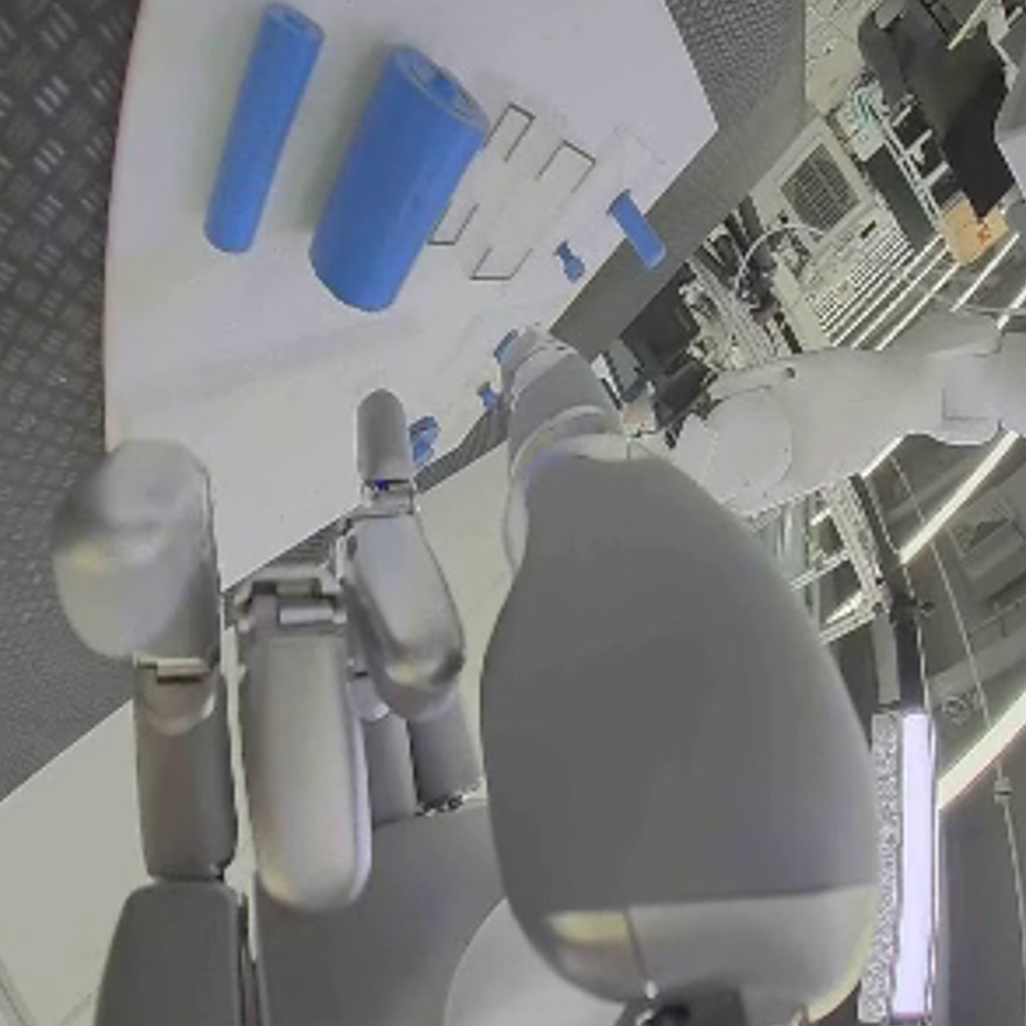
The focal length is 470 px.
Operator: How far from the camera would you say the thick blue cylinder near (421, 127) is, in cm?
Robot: 10.2 cm.
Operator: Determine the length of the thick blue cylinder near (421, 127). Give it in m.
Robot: 0.062 m.
